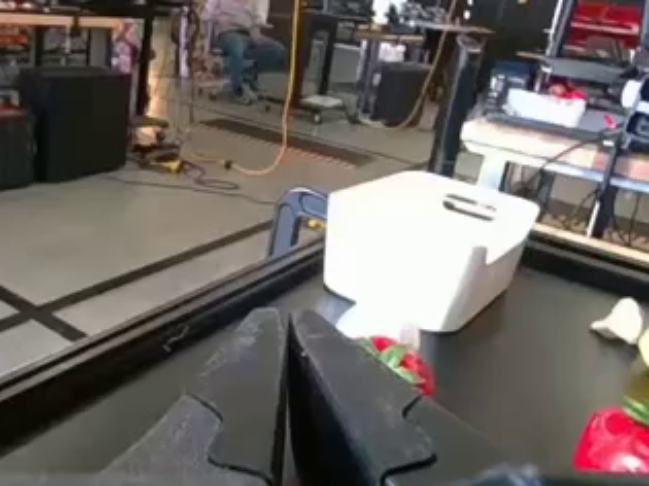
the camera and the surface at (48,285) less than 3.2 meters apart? Yes.
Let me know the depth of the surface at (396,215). 0.70 meters.
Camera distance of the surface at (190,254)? 2.91 meters.
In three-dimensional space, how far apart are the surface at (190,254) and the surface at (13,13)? 1.34 meters.
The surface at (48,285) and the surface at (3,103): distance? 1.47 meters.
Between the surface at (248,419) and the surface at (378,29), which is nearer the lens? The surface at (248,419).
